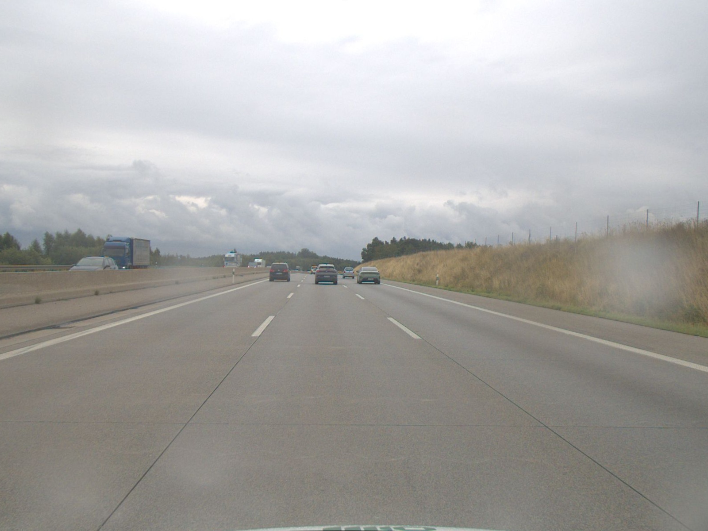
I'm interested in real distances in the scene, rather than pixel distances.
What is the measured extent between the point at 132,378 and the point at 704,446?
22.4 ft

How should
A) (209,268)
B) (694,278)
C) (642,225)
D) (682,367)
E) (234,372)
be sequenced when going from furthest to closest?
(209,268)
(642,225)
(694,278)
(682,367)
(234,372)

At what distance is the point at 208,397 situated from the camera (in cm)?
822

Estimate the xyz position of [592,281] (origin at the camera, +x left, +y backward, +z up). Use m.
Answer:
(-11.71, -35.37, -0.76)

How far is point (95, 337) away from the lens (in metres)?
14.6

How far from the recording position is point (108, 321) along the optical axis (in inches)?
709

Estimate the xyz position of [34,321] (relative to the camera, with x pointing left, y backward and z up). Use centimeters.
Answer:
(774, -1721, -128)

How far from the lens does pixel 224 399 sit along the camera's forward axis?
26.5ft

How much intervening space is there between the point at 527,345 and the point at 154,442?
31.3ft

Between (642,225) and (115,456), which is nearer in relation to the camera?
(115,456)

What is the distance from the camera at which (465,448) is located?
6.03m

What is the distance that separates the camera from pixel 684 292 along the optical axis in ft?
85.4

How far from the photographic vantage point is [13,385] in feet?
29.1

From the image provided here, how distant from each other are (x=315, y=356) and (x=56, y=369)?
405 centimetres

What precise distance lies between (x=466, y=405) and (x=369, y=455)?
234 cm

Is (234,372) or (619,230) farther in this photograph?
(619,230)

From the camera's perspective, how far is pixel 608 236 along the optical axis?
1632 inches

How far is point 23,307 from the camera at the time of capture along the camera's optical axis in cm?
1972

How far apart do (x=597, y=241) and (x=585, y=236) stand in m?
4.14

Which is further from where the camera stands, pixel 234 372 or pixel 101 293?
pixel 101 293

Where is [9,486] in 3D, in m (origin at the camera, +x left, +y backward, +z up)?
(2.36, -4.86, -1.45)

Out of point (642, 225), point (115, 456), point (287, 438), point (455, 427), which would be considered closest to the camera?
point (115, 456)

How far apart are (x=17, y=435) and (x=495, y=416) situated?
4584mm
